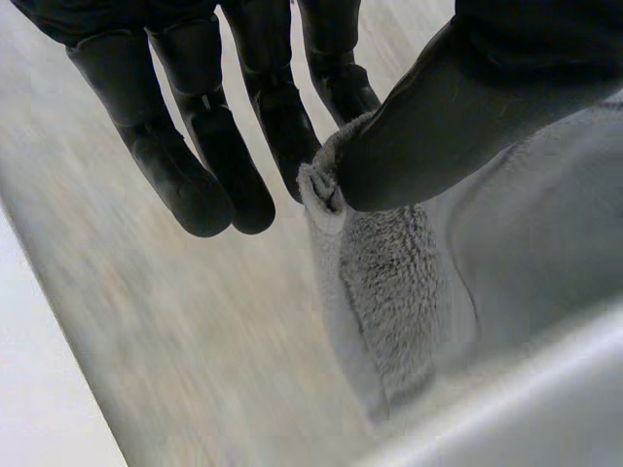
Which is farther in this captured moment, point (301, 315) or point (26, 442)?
point (301, 315)

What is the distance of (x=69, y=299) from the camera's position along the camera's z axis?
0.50 m

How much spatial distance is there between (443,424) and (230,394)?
0.30m

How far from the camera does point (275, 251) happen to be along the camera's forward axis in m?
0.53

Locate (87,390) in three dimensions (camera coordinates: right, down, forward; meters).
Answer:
(-0.285, 0.195, 0.479)

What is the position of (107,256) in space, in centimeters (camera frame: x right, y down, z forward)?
(-27.3, 2.6, 50.7)

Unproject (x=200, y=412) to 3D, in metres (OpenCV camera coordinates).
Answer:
(-0.151, 0.236, 0.511)

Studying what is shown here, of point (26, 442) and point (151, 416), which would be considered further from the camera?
point (151, 416)

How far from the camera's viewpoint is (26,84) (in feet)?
1.65

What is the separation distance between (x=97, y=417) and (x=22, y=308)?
0.532ft

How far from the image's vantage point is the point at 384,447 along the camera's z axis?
53.5cm

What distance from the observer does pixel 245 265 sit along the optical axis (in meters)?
0.53

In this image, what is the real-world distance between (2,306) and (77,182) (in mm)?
175

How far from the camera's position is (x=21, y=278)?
471mm

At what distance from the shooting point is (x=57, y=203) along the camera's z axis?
50.3 centimetres

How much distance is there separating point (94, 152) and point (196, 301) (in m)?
0.24

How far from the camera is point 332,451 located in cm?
52.7

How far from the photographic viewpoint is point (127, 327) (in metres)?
0.51

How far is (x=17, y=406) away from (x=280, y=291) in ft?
1.01

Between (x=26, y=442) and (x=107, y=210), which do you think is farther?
(x=107, y=210)

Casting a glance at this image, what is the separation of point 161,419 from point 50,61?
1.643 feet
